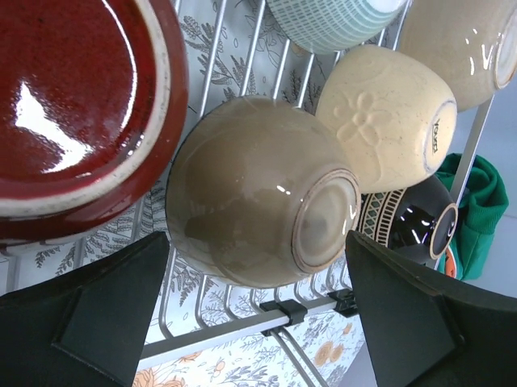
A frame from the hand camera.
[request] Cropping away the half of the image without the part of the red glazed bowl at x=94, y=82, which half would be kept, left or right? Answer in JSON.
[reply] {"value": "left"}
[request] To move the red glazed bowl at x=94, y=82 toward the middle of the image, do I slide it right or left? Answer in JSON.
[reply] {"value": "right"}
